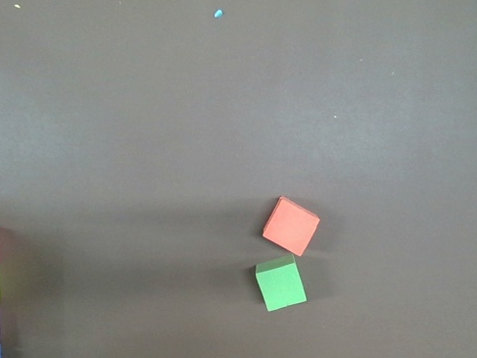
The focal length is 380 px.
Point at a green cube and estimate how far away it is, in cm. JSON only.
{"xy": [278, 278], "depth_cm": 54.0}
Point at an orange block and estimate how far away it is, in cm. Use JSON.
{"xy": [292, 224], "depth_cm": 52.7}
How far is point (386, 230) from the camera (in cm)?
58.3
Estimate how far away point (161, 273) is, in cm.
60.2
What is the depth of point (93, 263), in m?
0.602
